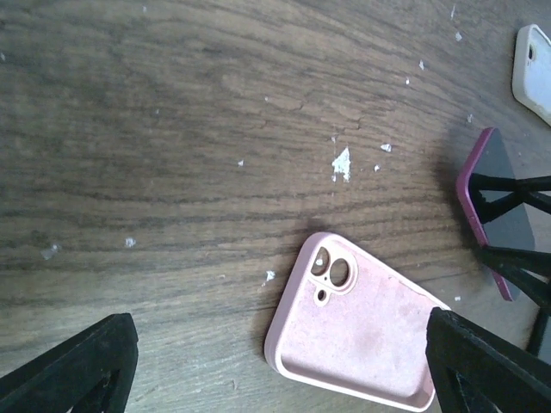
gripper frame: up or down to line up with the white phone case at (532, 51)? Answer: Move up.
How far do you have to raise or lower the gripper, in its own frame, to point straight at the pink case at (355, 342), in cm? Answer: It's 8.8 centimeters down.
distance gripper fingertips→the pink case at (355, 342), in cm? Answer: Close to 12.7 centimeters.
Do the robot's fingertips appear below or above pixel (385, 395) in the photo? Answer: In the photo, the robot's fingertips are above pixel (385, 395).
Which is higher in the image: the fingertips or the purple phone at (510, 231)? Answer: In the image, the purple phone at (510, 231) appears higher than the fingertips.
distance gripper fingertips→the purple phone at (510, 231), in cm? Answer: Close to 26.5 centimeters.
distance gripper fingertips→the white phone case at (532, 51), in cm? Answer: Close to 41.8 centimeters.
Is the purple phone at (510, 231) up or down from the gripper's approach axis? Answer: Move down.
